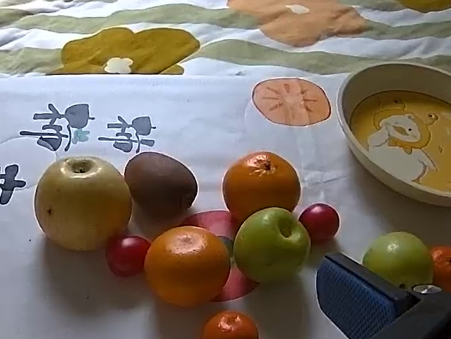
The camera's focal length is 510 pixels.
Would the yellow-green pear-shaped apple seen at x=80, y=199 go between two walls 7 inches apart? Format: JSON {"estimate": true}
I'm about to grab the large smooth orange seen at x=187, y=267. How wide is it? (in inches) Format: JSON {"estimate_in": 2.2}
